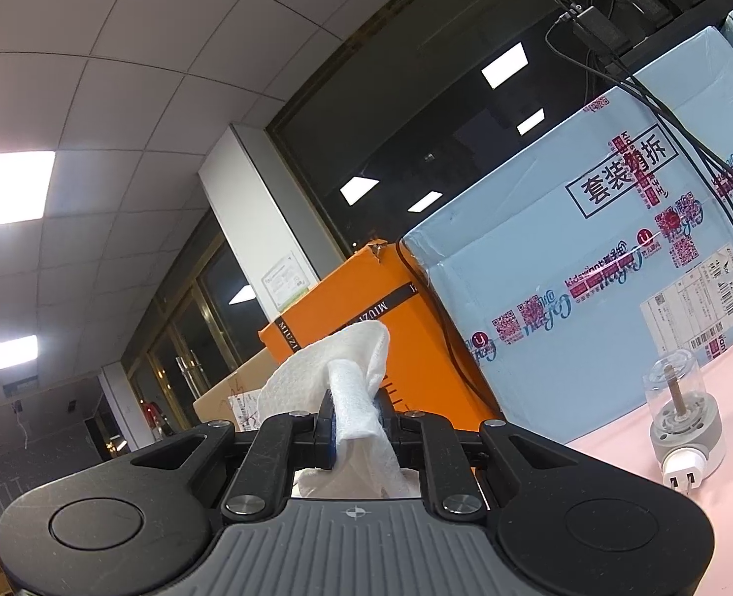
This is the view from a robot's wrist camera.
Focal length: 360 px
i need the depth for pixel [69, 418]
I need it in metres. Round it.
about 4.0 m
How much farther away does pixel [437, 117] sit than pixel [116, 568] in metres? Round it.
about 2.5 m
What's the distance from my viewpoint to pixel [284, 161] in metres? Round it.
about 2.5 m
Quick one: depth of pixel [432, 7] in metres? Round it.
about 1.9 m
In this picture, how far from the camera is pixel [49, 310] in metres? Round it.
about 2.5 m
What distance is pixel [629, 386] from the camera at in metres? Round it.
about 0.3 m
